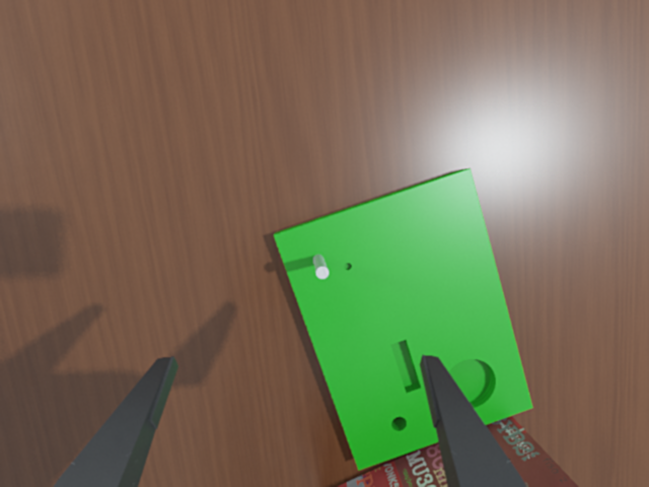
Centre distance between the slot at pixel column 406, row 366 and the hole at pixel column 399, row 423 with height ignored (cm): 4.4
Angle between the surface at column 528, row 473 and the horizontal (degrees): 90
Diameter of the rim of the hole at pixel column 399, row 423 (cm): 1.1
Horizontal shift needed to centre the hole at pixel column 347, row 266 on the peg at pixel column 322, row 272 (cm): 2.0
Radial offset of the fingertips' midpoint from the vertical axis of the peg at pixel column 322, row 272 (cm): 1.8
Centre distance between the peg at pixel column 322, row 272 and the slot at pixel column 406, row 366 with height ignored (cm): 9.8
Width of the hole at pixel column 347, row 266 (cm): 0.5
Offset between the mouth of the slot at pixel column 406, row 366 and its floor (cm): 0.8
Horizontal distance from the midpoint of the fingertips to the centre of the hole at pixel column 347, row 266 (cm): 3.4
